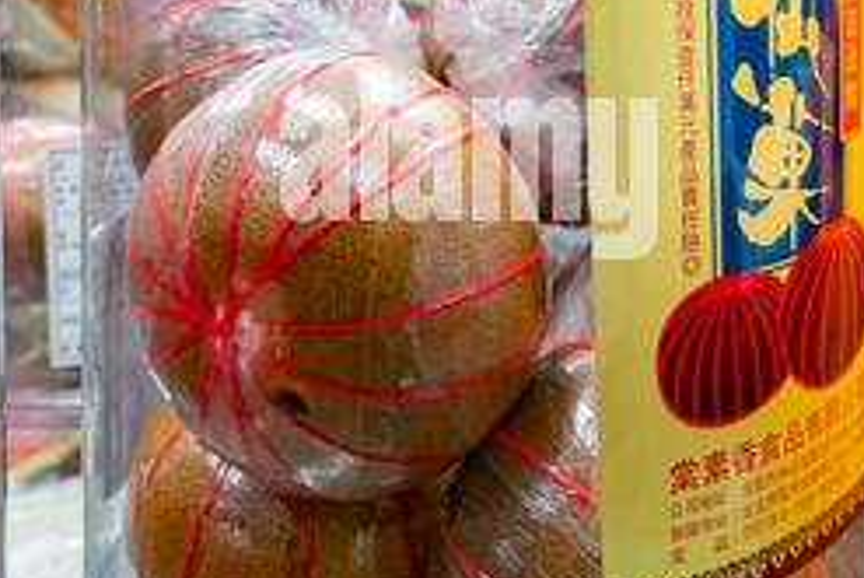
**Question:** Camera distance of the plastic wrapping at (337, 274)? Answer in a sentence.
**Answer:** It's 0.49 m away.

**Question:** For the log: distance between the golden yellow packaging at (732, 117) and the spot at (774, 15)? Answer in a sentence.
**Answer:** My estimate is 0.02 m.

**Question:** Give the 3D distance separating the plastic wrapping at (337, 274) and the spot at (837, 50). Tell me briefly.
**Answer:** 0.11 m

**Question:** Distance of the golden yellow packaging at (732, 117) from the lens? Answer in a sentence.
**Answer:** The depth is 0.49 m.

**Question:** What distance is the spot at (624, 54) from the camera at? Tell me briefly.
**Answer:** Around 0.48 m.

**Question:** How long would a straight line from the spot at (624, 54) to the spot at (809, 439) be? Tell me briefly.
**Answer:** Straight line: 0.09 m.

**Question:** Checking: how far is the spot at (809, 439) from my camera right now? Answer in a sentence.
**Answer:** The spot at (809, 439) sits about 0.52 m away.

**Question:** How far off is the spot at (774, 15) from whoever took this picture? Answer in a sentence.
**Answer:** I'd say 0.49 m.

